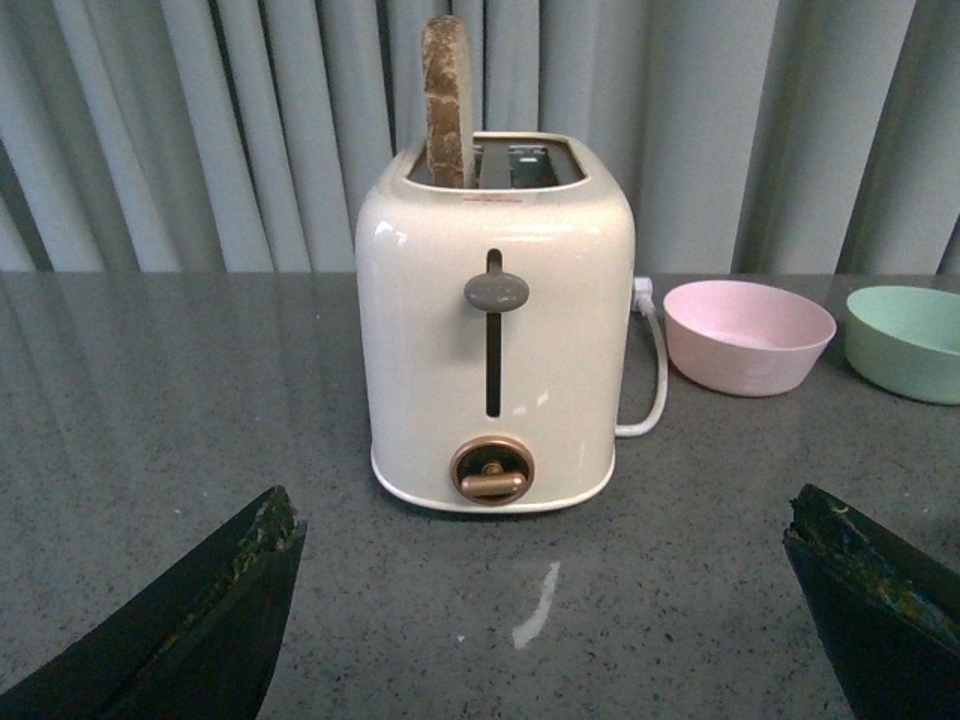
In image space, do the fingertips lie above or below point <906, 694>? above
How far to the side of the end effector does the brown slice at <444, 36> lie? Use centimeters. left: 2.5 cm
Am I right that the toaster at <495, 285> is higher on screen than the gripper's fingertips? yes
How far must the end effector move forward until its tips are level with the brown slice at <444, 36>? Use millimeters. 243 mm
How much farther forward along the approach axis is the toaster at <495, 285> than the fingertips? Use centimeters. 12.4 cm
